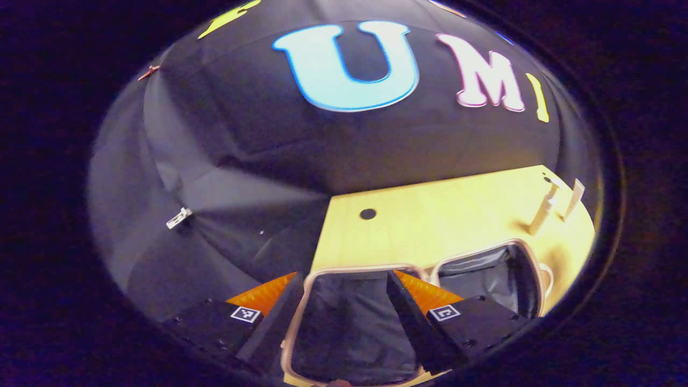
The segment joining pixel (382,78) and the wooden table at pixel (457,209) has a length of 0.43 m.
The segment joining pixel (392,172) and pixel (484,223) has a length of 0.32 m.
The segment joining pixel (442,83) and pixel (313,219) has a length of 0.68 m.
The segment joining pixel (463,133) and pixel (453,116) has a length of 0.06 m.
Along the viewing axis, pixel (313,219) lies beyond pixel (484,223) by 0.33 m.
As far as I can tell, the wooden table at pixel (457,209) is 0.40 m from the camera.
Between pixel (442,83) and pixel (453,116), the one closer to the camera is pixel (442,83).
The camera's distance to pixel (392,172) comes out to 0.50 m.
